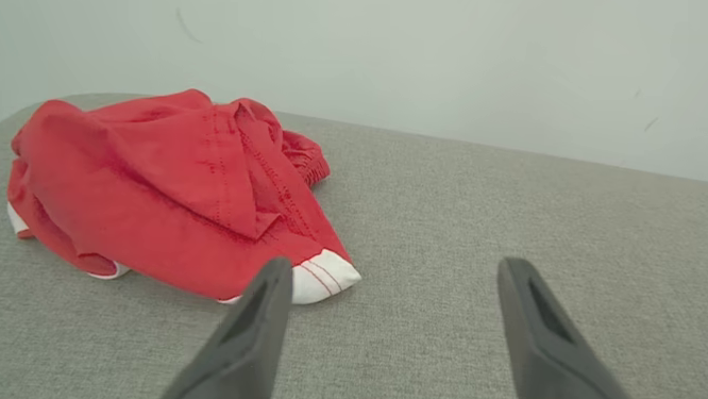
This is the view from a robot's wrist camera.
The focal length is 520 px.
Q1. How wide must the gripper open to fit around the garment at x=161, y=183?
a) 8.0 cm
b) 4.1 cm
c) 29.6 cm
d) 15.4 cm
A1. d

